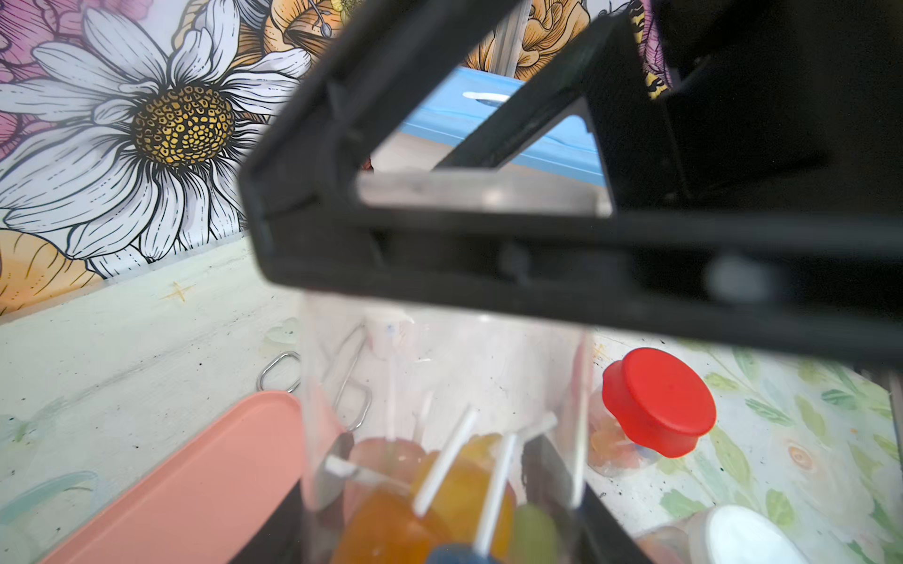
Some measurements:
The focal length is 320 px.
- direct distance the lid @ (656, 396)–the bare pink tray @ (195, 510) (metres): 0.347
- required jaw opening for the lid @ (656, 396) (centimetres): 7.2
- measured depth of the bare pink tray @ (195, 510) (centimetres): 23.3
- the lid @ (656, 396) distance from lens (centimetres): 23.0
